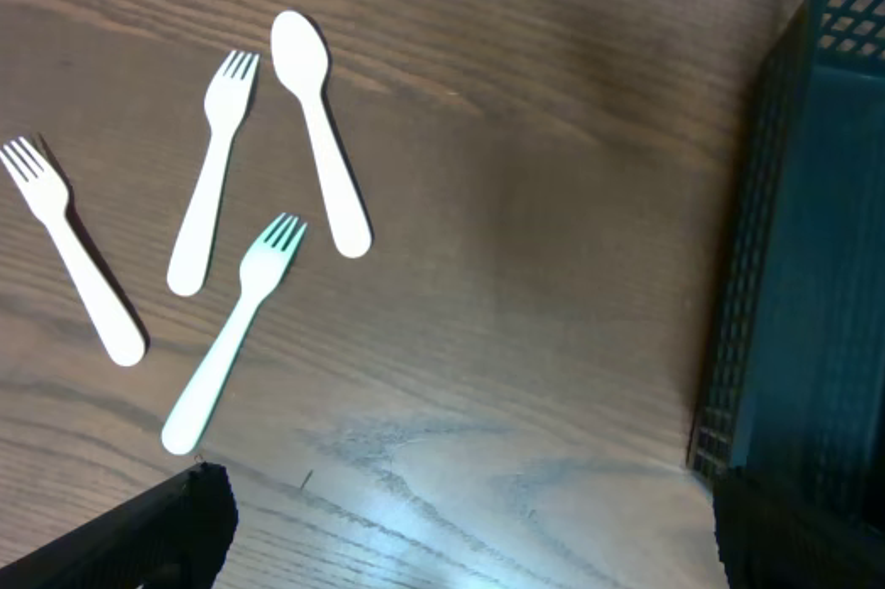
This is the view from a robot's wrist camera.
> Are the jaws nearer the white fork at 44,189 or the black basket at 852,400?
The black basket, it's closer.
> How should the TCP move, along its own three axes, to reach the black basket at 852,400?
Move 22.3 centimeters right, 11.7 centimeters down and 18.6 centimeters forward.
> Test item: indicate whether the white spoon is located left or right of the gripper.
left
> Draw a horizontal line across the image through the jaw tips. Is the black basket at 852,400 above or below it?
In the image, the black basket at 852,400 is above the jaw tips.
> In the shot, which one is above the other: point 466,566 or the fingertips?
The fingertips appear above point 466,566 in the shot.
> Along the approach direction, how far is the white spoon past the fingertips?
I'd say 30.8 centimeters.
